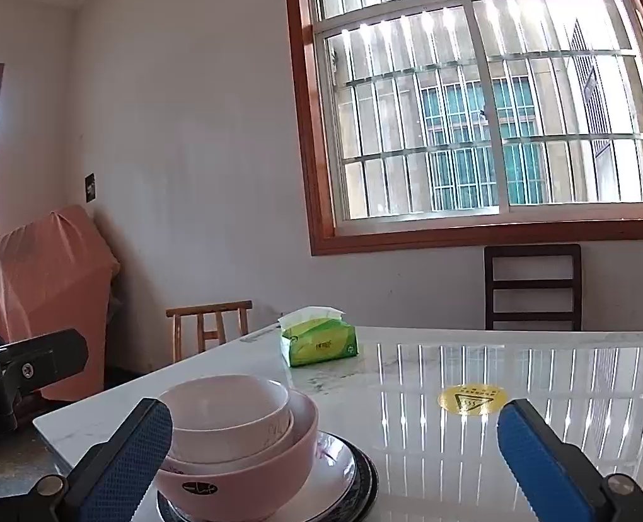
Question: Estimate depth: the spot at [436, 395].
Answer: Roughly 50.1 centimetres.

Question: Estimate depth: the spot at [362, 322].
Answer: Roughly 152.1 centimetres.

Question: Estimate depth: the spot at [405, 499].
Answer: Roughly 29.4 centimetres.

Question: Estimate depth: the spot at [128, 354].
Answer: Roughly 241.6 centimetres.

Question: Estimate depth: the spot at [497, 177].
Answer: Roughly 132.9 centimetres.

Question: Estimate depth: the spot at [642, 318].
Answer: Roughly 97.4 centimetres.

